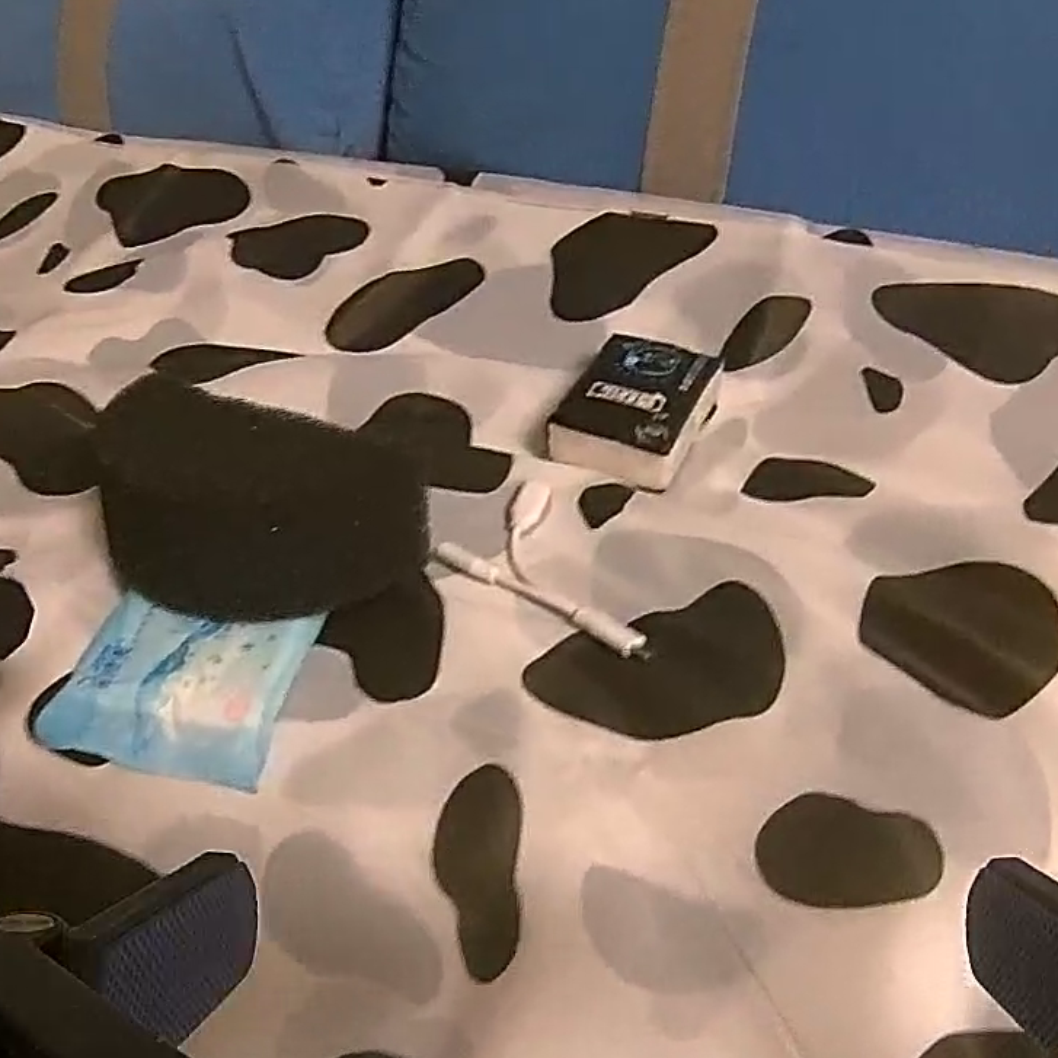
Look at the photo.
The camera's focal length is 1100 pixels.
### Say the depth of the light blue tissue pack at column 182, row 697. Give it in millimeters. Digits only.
304

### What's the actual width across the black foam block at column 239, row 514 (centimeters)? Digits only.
6.9

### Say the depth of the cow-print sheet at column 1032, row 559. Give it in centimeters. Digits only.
37.2

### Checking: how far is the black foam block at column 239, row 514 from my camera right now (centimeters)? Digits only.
31.5

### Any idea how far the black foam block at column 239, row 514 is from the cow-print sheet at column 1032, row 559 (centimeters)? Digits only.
26.8

